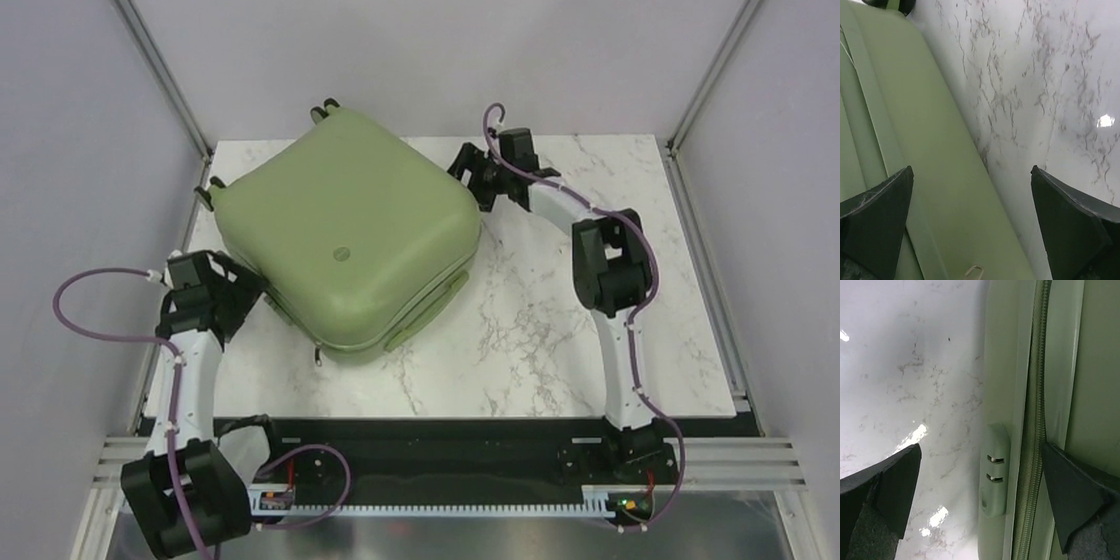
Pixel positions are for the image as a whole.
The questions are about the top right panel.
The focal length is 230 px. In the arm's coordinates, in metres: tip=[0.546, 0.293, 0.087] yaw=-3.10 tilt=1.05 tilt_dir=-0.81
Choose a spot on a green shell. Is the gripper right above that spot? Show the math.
Green shell: at (935, 176)
Where the gripper would land: (1035, 156)
Error right in the image ≈ -0.037 m
Error up in the image ≈ -0.010 m
Image right, in the arm's axes = (cos(yaw), sin(yaw)) = (cos(-3.10), sin(-3.10)) = (-0.999, -0.042)
Image up, in the arm's axes = (-sin(yaw), cos(yaw)) = (0.042, -0.999)
Move = error right × image right + error up × image up = -0.037 × (-0.999, -0.042) + (-0.010) × (0.042, -0.999) = (0.037, 0.012) m
Goal = tip + move = (0.546, 0.293) + (0.037, 0.012) = (0.583, 0.305) m
Length of the move = √(0.037² + 0.012²) = 0.039 m
Lined up (within 0.02 m)? 0.039 ≥ 0.02, so no
